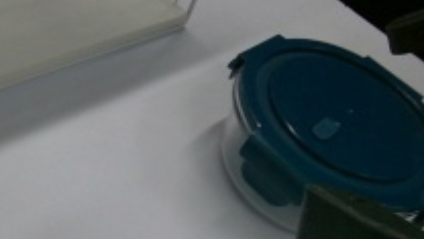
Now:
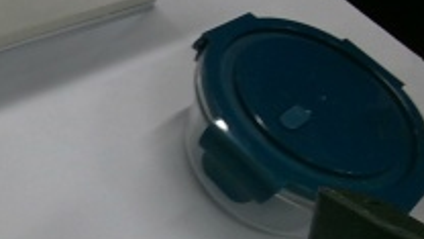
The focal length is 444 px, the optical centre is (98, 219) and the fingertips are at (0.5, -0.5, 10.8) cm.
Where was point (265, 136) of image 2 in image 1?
[300, 145]
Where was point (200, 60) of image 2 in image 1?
[237, 77]
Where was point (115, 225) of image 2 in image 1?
[163, 227]
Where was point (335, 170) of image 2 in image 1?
[363, 176]
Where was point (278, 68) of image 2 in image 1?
[308, 84]
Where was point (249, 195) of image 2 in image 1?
[287, 199]
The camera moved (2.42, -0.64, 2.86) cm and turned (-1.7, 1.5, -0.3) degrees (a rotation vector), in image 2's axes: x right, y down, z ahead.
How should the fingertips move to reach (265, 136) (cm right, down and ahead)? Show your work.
Match in image 1: (300, 145)
Lens distortion: small
With the camera's turn undone = (300, 145) rotated by (1.7, -1.5, 0.3) degrees = (288, 133)
Shift in x = 288 − 265 = 23 px
Pixels from centre = 288 − 98 = 190 px
Depth = (focal length × move right − pixels from centre × move ahead) ÷ shift = (444 × 2.42 − 190 × 2.86) ÷ 23 = (1074.48 − 543.4) ÷ 23 = 531.08 ÷ 23 = 23.1 cm
Right of the camera = (x − centre x) × depth ÷ focal length = (265 − 98) × 23.1 ÷ 444 = 8.7 cm
Down from the camera = (y − centre y) × depth ÷ focal length = (136 − 219) × 23.1 ÷ 444 = -4.3 cm
From the fingertips = (right, down, depth) − fingertips = (8.7, -4.3, 23.1) − (0.5, -0.5, 10.8) = (8.2, -3.8, 12.3) cm
Between the fingers? no
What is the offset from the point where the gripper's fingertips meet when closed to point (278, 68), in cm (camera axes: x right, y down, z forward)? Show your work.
Match in image 1: (308, 84)
Lens distortion: small
With the camera's turn undone = (308, 84) rotated by (1.7, -1.5, 0.3) degrees = (297, 72)
Shift in x = 297 − 278 = 19 px
Pixels from centre = 297 − 98 = 199 px
Depth = (focal length × move right − pixels from centre × move ahead) ÷ shift = (444 × 2.42 − 199 × 2.86) ÷ 19 = (1074.48 − 569.14) ÷ 19 = 505.34 ÷ 19 = 26.6 cm
Right of the camera = (x − centre x) × depth ÷ focal length = (278 − 98) × 26.6 ÷ 444 = 10.8 cm
Down from the camera = (y − centre y) × depth ÷ focal length = (68 − 219) × 26.6 ÷ 444 = -9.0 cm
From the fingertips = (right, down, depth) − fingertips = (10.8, -9.0, 26.6) − (0.5, -0.5, 10.8) = (10.3, -8.5, 15.8) cm
Between the fingers? no
